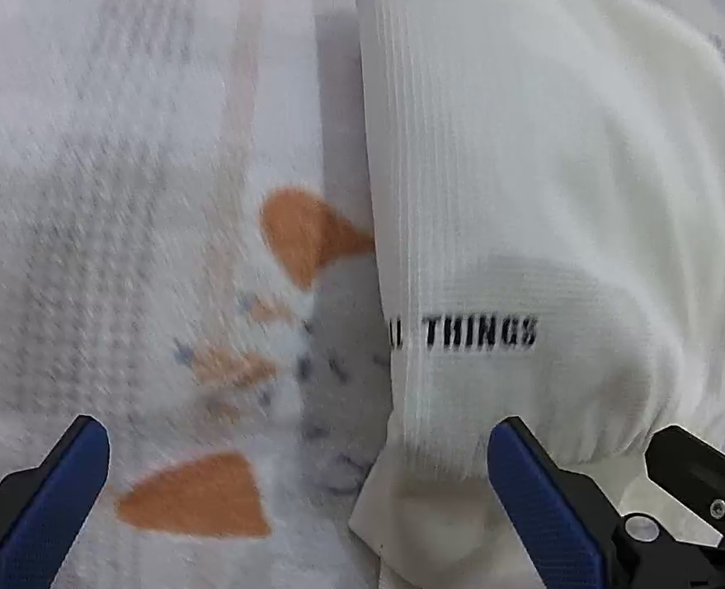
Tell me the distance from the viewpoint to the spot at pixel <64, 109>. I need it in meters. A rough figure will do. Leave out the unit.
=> 0.20
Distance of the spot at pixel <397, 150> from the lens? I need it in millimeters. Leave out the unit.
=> 199
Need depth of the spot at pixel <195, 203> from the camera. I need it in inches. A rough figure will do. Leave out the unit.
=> 8
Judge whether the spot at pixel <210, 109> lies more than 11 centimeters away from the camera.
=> Yes
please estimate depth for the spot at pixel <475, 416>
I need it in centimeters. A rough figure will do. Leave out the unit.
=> 18
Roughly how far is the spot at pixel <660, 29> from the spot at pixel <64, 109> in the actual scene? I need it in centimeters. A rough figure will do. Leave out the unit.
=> 33
